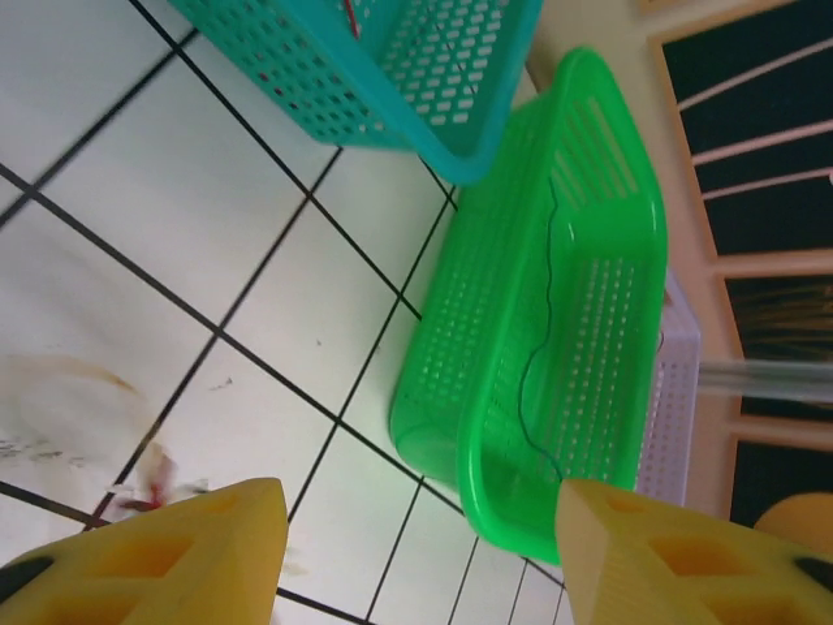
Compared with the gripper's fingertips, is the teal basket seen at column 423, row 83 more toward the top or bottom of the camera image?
Top.
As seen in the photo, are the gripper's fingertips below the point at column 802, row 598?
No.
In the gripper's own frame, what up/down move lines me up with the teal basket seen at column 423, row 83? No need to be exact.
6 centimeters up.
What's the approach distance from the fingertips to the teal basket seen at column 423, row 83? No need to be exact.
27 centimeters.
